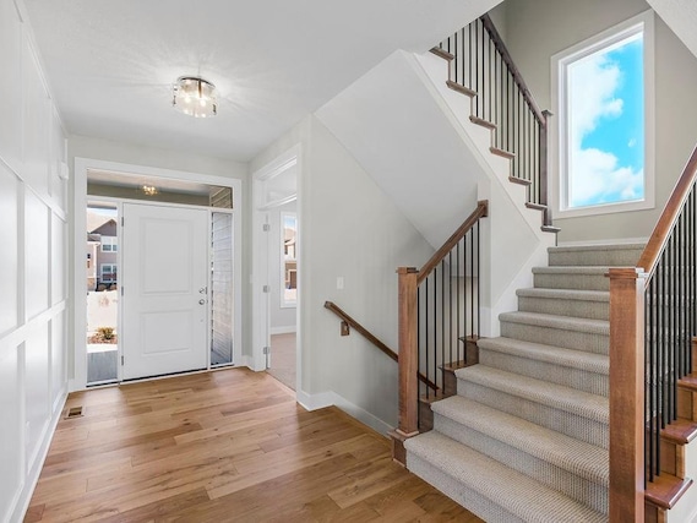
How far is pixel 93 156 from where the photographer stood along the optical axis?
3.86 metres

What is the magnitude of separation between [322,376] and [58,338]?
87.9 inches

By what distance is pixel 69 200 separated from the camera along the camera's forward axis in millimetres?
3725

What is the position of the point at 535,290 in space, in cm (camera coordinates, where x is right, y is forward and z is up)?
(151, 300, -24)

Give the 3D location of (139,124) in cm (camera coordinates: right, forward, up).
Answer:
(-193, 351, 127)

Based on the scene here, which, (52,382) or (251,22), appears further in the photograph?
(52,382)

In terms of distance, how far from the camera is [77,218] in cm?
376

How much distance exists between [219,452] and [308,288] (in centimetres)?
141

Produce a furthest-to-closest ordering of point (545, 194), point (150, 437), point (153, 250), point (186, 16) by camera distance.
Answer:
point (153, 250) → point (545, 194) → point (150, 437) → point (186, 16)

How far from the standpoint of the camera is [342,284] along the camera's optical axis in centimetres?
353

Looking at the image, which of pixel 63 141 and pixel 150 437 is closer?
pixel 150 437

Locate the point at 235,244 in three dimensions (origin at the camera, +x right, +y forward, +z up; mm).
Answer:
(-1387, 4667, 211)

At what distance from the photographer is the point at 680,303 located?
1849 millimetres

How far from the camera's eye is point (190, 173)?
4.36m

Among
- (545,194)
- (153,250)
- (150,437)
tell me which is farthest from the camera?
(153,250)

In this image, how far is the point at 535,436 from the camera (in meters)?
2.03

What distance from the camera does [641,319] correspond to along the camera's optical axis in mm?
1487

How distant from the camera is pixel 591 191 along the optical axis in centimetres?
399

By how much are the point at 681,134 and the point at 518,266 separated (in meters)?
1.96

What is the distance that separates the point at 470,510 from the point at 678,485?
0.94m

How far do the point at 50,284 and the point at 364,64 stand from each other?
8.92ft

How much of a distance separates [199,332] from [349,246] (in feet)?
7.41

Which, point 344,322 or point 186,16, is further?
point 344,322
